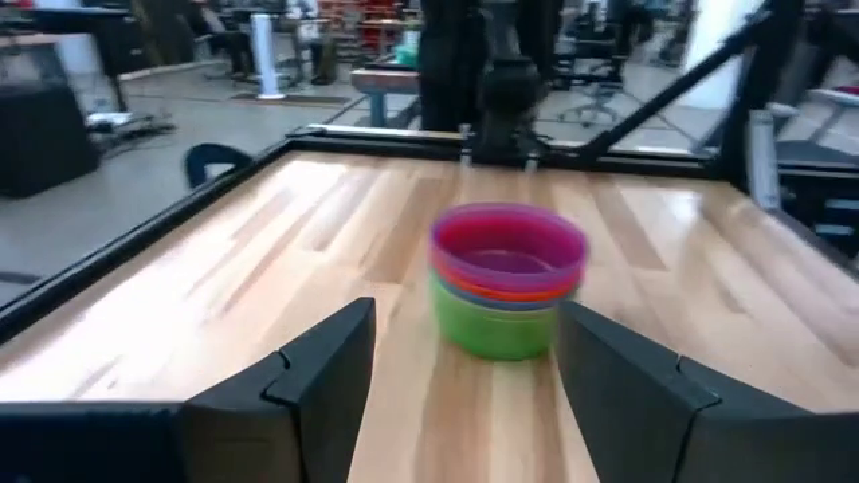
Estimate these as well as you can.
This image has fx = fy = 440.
Q: in the gripper's own frame, how should the end effector translate to align with the green bowl @ (508, 336)?
[a] right by 4.3 cm, then down by 11.0 cm [b] left by 4.3 cm, then down by 11.0 cm [c] left by 4.3 cm, then up by 11.0 cm [d] right by 4.3 cm, then up by 11.0 cm
a

